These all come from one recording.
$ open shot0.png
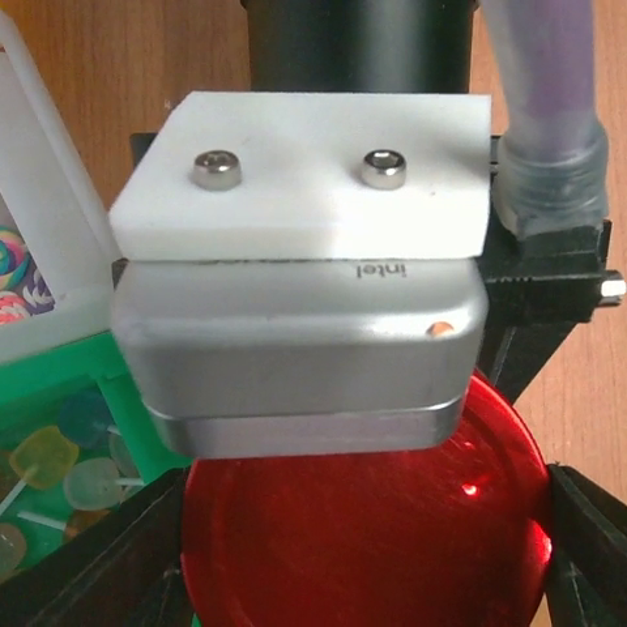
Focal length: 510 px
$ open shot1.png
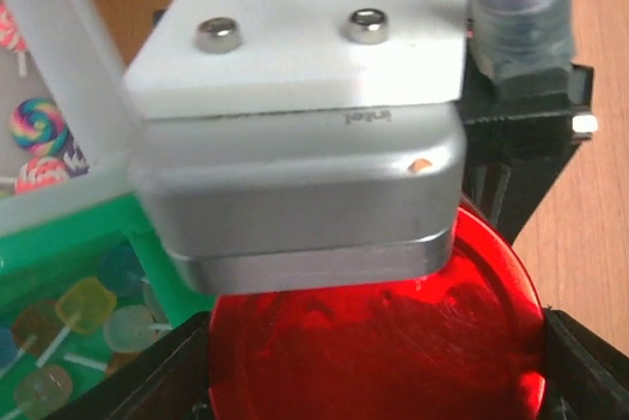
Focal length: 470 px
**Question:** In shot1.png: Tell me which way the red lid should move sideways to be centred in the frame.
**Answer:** Left

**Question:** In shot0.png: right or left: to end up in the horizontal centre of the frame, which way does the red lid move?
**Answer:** Left

